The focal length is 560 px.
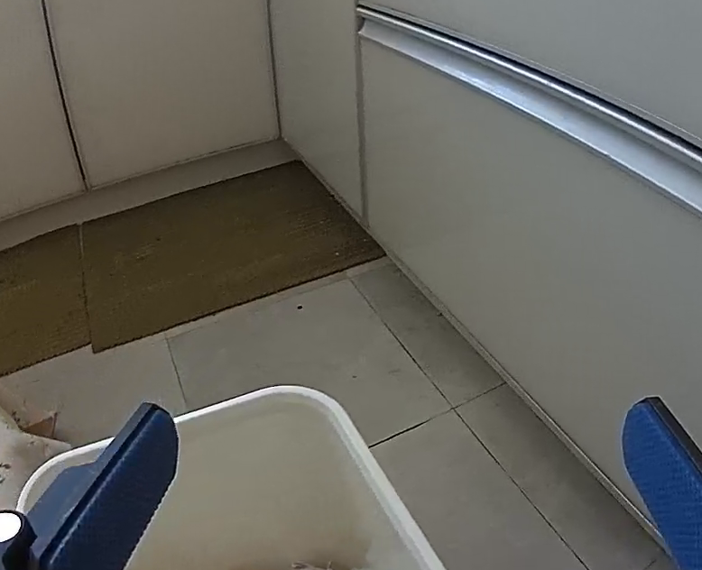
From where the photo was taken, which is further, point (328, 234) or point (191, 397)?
point (328, 234)

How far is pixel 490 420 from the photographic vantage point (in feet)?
2.09

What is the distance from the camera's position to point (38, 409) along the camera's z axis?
0.63 metres

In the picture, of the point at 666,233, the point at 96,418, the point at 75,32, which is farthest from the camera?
the point at 75,32

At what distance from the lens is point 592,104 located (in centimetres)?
34.2

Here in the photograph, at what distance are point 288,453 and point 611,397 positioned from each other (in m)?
0.27

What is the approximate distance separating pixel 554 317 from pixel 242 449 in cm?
28.5

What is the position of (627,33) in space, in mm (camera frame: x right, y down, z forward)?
(172, -158, 294)

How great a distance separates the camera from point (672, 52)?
0.27 meters

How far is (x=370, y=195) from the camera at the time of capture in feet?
2.52

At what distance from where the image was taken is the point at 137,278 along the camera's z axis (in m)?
0.89

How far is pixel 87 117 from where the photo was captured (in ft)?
2.94

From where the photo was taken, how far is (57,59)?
809 mm

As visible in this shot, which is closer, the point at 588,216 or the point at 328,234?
the point at 588,216

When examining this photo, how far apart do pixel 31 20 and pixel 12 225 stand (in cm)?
40.4

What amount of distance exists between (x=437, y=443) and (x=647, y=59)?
0.47 metres

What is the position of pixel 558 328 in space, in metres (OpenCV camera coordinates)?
(0.182, 0.040, 0.465)

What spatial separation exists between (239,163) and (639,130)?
2.968 ft

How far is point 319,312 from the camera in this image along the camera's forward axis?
808 mm

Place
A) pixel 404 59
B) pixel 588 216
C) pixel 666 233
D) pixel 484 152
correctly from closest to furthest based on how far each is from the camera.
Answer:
pixel 666 233 → pixel 588 216 → pixel 484 152 → pixel 404 59

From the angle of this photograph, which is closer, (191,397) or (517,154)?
(517,154)

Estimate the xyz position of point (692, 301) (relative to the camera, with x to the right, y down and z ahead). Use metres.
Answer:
(0.222, 0.014, 0.316)

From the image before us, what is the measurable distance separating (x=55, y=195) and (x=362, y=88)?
25.36 inches
